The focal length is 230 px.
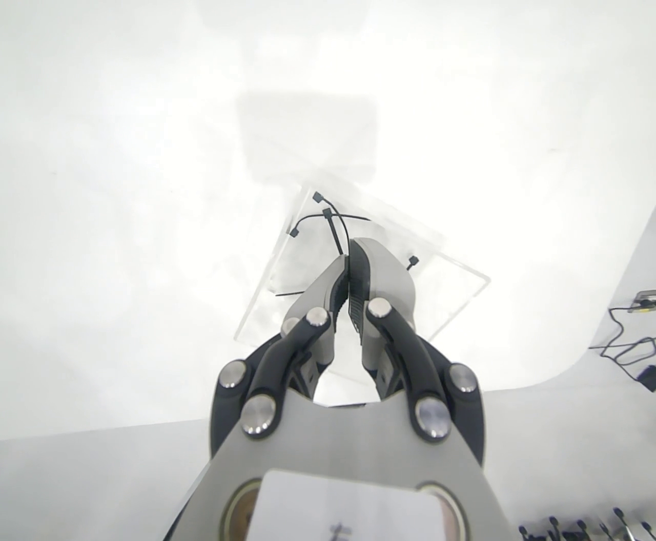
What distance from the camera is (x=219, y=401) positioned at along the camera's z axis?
66 millimetres

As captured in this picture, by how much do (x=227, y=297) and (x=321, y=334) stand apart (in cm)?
10.7

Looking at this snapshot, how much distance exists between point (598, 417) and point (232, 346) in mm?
2319

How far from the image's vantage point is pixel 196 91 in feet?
0.348

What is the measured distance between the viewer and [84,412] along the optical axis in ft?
0.721

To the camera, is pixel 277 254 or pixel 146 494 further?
pixel 146 494

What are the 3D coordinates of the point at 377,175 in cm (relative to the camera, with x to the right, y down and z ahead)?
(1.6, -4.2, 12.4)

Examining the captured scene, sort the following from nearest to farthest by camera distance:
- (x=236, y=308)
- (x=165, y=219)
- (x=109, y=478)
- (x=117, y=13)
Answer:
(x=117, y=13), (x=165, y=219), (x=236, y=308), (x=109, y=478)

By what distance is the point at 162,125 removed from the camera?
112 mm

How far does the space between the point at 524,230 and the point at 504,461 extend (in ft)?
7.736

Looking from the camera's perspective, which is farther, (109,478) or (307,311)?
(109,478)

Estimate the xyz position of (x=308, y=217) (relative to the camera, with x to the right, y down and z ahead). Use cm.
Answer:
(-2.3, -2.1, 13.4)

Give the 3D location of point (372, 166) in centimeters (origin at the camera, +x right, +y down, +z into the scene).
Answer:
(1.3, -4.6, 12.2)

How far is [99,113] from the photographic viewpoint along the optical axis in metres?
0.109

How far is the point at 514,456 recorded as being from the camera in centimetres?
163.6

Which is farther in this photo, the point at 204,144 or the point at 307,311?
the point at 204,144

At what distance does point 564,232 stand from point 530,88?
0.287 feet

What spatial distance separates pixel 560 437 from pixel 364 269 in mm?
2373

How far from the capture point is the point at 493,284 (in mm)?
158

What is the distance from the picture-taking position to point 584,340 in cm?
18.5

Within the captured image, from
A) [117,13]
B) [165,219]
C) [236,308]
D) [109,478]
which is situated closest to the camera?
[117,13]

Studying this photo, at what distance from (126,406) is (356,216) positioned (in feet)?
0.927

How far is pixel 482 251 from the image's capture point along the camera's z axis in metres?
0.146
